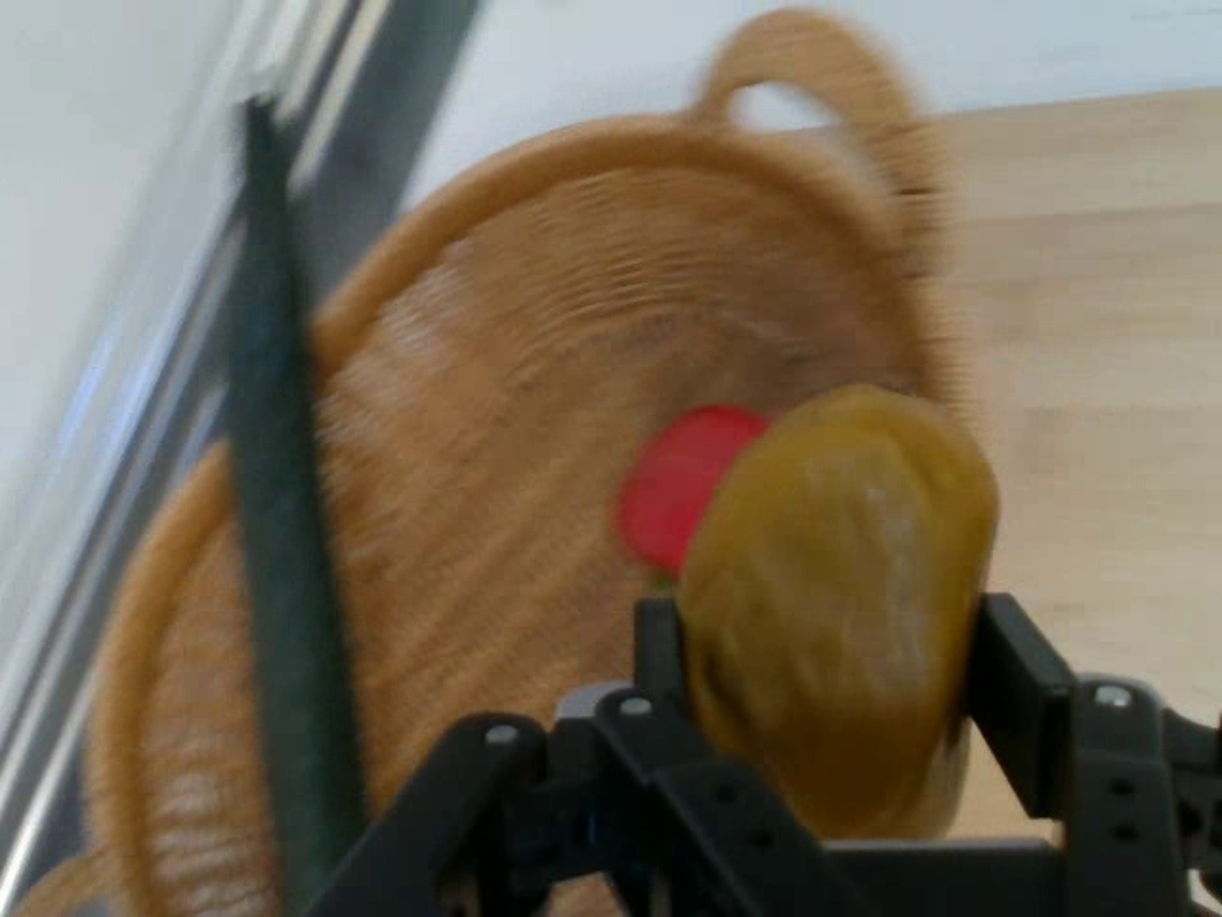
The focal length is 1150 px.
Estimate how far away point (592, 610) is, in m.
0.451
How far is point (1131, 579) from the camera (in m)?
0.384
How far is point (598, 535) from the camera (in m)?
0.459
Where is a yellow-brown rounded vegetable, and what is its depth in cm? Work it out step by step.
Position in the image: (833, 581)
Edge pixels: (681, 589), (972, 627)
Size in pixels = √((972 − 681)² + (627 − 589)²) = 293 px
Actual size ≈ 4.2 cm
Distance = focal length × actual size ÷ size in pixels = 1150 × 4.2 ÷ 293 = 16.5 cm
